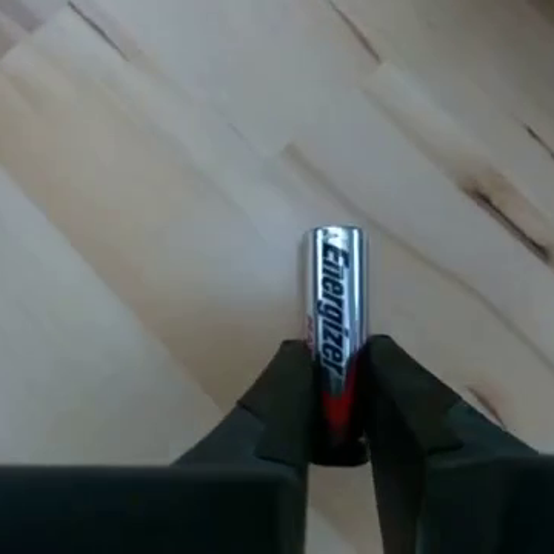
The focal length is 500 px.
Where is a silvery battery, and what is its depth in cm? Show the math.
Location: (331, 300)
Opposite edges: (337, 226), (337, 443)
Size in pixels = 443 - 226 = 217 px
Real size: about 4.1 cm
Distance = focal length * real size / size in pixels = 500 * 4.1 / 217 = 9.4 cm
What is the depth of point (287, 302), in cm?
11.2
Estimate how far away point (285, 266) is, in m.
0.113
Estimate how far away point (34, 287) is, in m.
0.111
